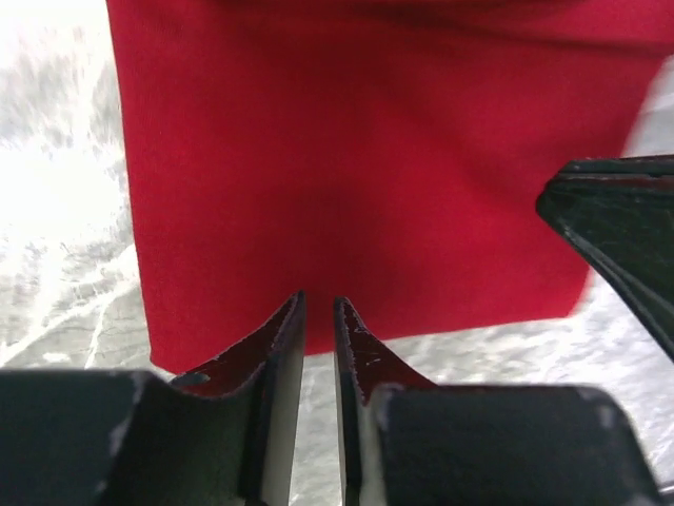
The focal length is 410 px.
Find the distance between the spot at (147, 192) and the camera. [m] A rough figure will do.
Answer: Its depth is about 0.15 m.
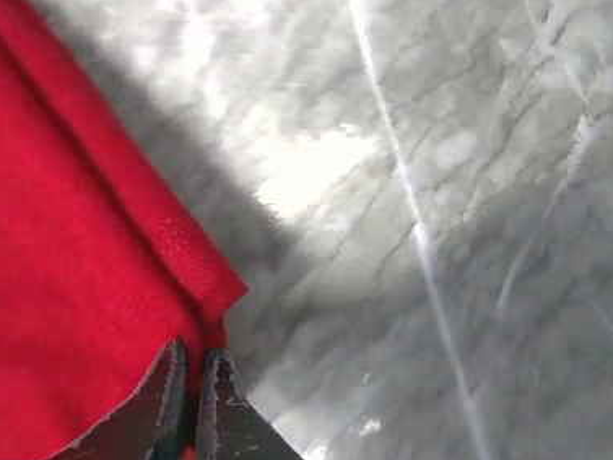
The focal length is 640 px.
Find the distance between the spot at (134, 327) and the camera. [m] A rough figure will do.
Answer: Its depth is about 0.16 m.
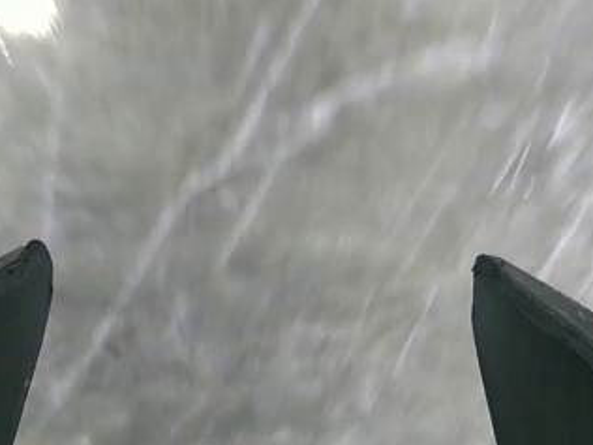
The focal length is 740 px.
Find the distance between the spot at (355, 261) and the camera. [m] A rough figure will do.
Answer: Its depth is about 0.34 m.
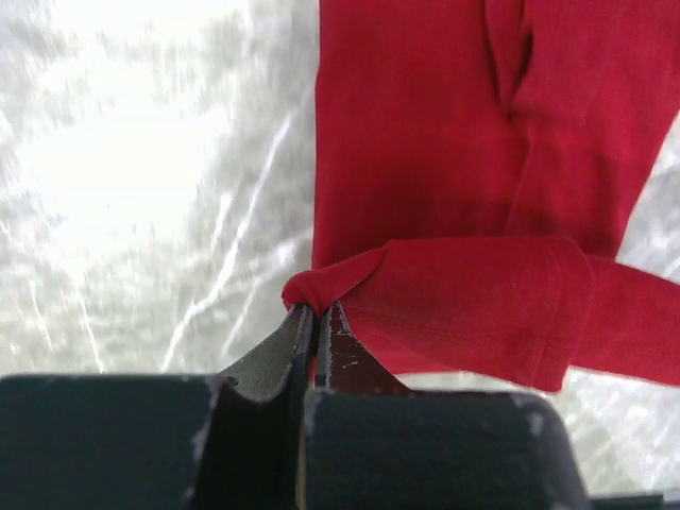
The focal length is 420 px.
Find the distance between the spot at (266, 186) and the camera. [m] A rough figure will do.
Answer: Its depth is about 0.22 m.
